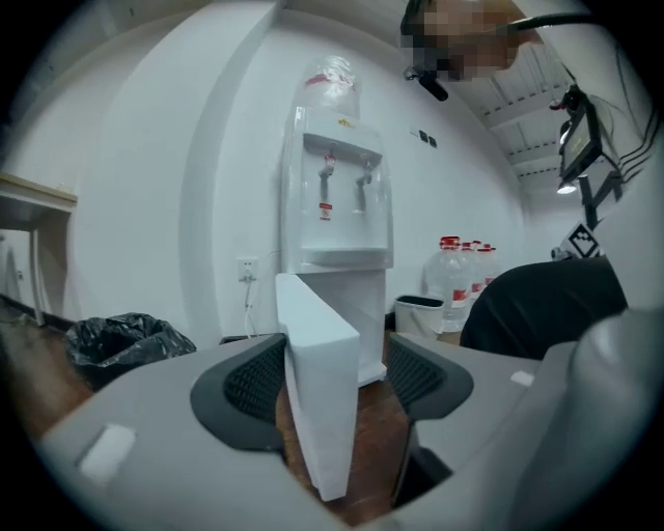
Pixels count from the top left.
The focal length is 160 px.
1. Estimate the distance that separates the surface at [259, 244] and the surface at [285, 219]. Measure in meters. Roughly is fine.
0.32 meters
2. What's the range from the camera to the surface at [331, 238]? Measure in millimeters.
391 millimeters
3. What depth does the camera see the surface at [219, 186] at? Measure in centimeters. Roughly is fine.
51 centimeters
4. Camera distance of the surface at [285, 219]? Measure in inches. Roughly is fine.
13 inches
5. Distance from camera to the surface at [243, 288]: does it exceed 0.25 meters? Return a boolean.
True
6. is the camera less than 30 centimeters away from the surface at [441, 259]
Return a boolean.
False
